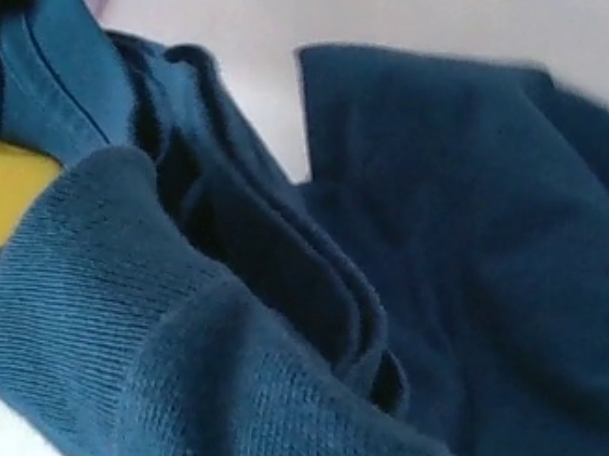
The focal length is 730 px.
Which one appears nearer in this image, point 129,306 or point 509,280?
point 129,306

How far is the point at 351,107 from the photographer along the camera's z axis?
0.956 ft

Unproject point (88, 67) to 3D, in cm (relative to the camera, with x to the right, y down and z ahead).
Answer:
(-5.4, -4.0, 18.9)

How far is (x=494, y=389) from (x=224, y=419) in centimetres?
18.1

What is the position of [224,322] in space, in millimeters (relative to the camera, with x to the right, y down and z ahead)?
(-7, 8, 65)

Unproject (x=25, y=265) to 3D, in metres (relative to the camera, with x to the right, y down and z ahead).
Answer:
(-0.027, 0.004, 0.072)

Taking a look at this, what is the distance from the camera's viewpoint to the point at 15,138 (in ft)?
0.675

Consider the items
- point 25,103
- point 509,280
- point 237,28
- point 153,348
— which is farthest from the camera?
point 237,28

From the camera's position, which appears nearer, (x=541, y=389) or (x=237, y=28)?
(x=541, y=389)

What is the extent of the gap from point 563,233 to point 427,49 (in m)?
0.125

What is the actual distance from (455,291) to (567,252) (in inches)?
1.60

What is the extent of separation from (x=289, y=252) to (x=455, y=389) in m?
0.129

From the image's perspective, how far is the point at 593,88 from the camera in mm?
264

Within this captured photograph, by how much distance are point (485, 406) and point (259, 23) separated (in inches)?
9.94

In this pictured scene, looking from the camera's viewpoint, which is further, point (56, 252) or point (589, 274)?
point (589, 274)

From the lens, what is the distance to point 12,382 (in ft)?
0.236

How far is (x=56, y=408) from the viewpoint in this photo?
0.227 ft

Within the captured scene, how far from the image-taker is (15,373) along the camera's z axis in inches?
2.81

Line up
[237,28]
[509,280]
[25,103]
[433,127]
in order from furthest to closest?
[237,28]
[433,127]
[509,280]
[25,103]

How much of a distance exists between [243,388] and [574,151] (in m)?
0.214

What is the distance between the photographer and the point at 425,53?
0.319m

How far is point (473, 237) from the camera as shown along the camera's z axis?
247mm

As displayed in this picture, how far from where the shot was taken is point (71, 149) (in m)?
0.197
